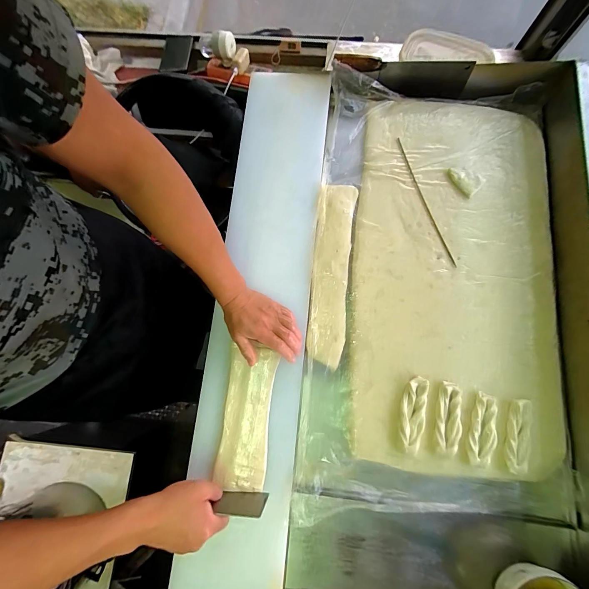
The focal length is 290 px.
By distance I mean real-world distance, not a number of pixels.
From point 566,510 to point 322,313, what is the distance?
49.8 cm

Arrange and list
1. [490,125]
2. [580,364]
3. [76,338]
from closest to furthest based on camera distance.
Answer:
[76,338]
[580,364]
[490,125]

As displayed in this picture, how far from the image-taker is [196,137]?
3.008 feet

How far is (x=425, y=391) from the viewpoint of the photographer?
1.594 ft

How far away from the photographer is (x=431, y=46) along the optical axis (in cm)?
76.3

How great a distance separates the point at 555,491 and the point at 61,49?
81.1cm

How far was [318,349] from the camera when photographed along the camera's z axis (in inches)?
20.90

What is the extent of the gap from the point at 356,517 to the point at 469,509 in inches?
7.31

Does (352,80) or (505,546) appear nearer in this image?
(505,546)

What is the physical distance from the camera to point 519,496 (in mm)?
470

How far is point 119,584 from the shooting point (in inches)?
41.14

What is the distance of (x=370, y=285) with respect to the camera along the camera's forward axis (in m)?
0.548

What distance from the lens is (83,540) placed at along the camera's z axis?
31.9cm

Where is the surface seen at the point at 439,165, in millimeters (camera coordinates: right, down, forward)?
(308, -272, 605)

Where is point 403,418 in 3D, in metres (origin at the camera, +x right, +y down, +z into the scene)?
(0.183, 0.210, 0.482)

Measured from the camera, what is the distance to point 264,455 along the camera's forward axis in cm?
48.2

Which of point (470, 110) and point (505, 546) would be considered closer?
point (505, 546)

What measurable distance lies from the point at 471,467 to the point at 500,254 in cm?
38.2

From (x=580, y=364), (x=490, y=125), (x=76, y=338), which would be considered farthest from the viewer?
(x=490, y=125)

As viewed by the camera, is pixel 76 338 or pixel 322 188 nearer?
pixel 76 338

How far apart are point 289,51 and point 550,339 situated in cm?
109.7

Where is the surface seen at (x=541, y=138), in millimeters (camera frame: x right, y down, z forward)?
(532, -337, 615)

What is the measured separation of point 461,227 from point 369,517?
0.552 metres
